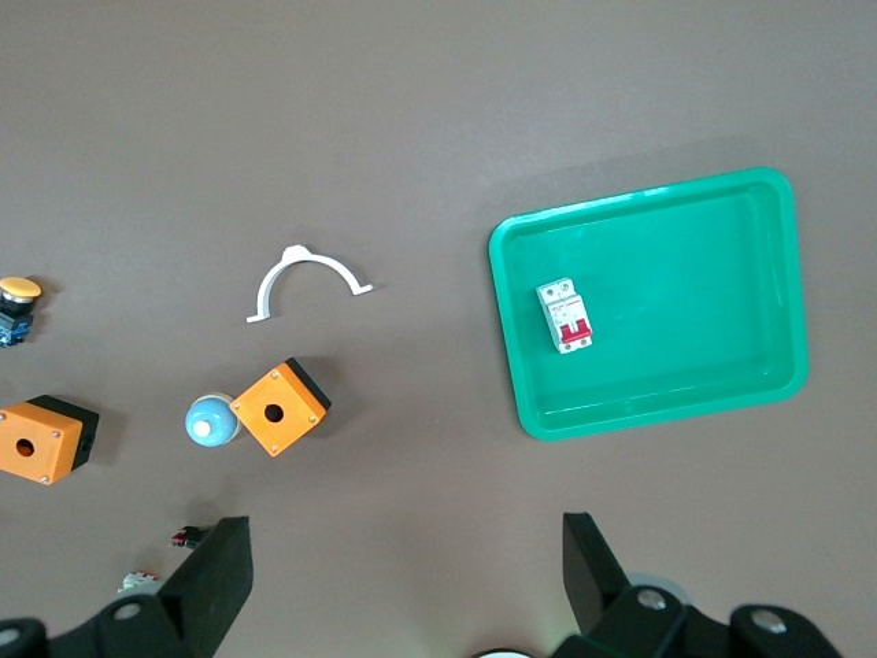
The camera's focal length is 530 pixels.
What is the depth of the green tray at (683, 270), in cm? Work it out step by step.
Actual span ≈ 33.0 cm
Edges: (503, 332), (799, 278)
Span in pixels = √((799 − 503)² + (332 − 278)²) = 301 px
Depth = focal length × actual span / span in pixels = 530 × 33.0 / 301 = 58.1 cm
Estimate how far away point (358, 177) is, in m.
0.603
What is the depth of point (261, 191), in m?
0.609
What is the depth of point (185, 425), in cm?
62.8
